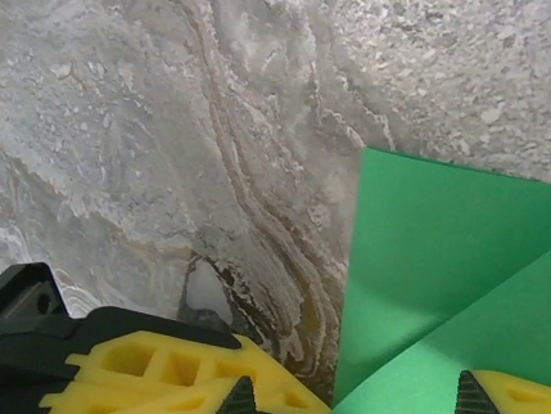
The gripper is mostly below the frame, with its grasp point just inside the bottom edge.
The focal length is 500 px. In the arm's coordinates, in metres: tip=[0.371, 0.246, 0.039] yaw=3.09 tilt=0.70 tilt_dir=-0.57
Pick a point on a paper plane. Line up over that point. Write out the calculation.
Paper plane: at (452, 234)
Spot straight below the gripper: (399, 368)
Gap right in the image ≈ 0.010 m
Gap up in the image ≈ 0.029 m
Image right, in the arm's axes = (cos(yaw), sin(yaw)) = (cos(3.09), sin(3.09)) = (-0.999, 0.052)
Image up, in the arm's axes = (-sin(yaw), cos(yaw)) = (-0.052, -0.999)
Move = gap right × image right + gap up × image up = 0.010 × (-0.999, 0.052) + 0.029 × (-0.052, -0.999) = (-0.011, -0.028) m
Goal = tip + move = (0.371, 0.246) + (-0.011, -0.028) = (0.360, 0.218) m
Length of the move = √((-0.011)² + (-0.028)²) = 0.030 m
Lined up before the move (within 0.02 m)? 0.030 ≥ 0.02, so no
